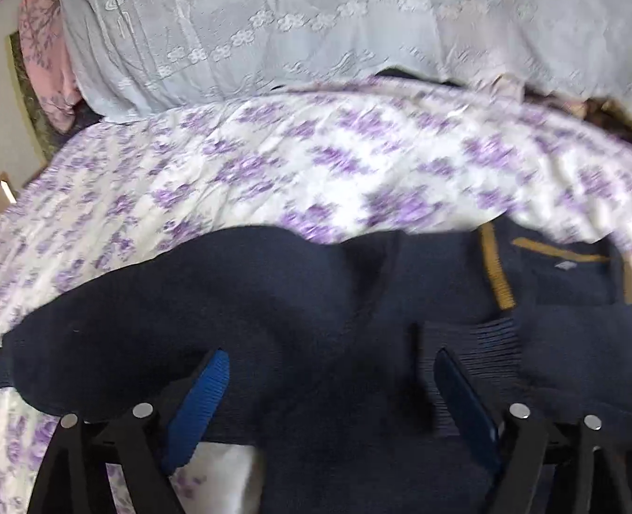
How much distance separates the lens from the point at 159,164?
1.138 feet

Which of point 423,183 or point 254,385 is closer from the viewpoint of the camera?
point 254,385

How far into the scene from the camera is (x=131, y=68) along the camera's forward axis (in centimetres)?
50.7

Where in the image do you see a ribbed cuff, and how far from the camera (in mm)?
(471,347), 125 mm

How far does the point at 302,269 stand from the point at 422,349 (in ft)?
0.253

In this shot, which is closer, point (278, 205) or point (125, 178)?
point (278, 205)

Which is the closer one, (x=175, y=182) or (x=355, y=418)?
(x=355, y=418)

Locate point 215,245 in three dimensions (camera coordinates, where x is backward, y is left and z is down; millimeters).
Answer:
(-164, 59, -7)

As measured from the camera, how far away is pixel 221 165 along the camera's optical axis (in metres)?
0.289

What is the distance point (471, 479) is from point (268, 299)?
0.423ft

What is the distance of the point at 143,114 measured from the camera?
24.44 inches

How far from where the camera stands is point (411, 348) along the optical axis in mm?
130

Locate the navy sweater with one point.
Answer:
(288,324)

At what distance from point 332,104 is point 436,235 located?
26.8 centimetres

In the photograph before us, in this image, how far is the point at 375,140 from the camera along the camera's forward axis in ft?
1.005

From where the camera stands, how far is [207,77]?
52.5cm

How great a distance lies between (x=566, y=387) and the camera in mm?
92

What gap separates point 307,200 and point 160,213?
0.464 feet

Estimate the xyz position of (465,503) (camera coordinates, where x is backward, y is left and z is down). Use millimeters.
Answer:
(-73, -60, 99)
